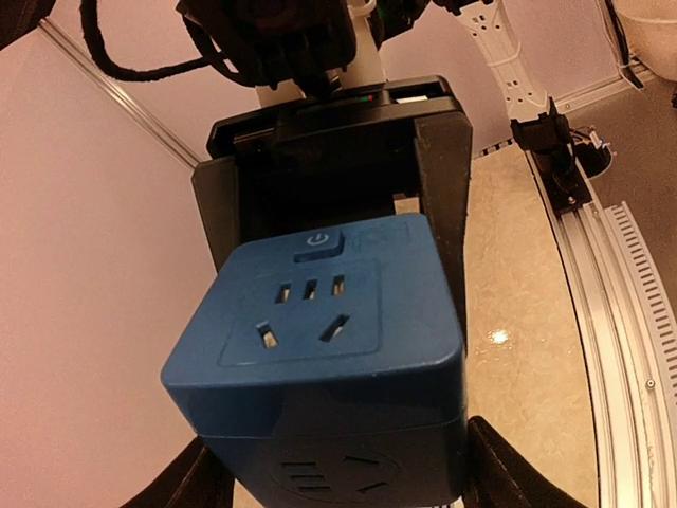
- Now find how far the spot at (152, 189) is from the spot at (256, 210). In inches, please.
= 32.4
- Can you estimate how far the small dark-blue button seen at (316, 242) is from the blue cube plug seen at (317, 360), in inches?
= 1.4
- How far is the spot at (618, 435) beyond the small dark-blue button seen at (316, 242) as seen from the camera, in inches?
= 8.1
- By how much does the camera's distance to the spot at (84, 207) exceed its distance to the spot at (256, 210), in inches?
= 20.8
